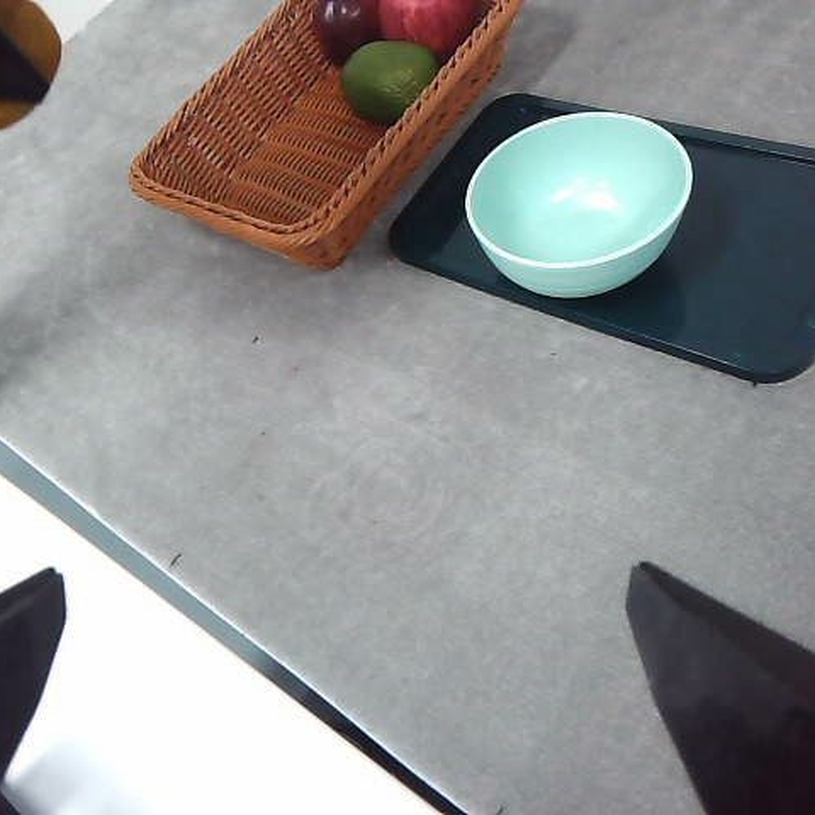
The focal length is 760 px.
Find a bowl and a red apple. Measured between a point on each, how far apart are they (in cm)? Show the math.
Bowl: at (576, 202), depth ≈ 48.1 cm
Red apple: at (354, 33), depth ≈ 58.5 cm
Difference in the image plane ≈ 20.9 cm
Depth difference = 58.5 − 48.1 = 10.4 cm
Distance = √(difference in the image plane² + depth difference²) = √(20.9² + 10.4²) = 23.3 cm
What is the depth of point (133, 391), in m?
0.527
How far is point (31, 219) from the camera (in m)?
0.674
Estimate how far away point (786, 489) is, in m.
0.366
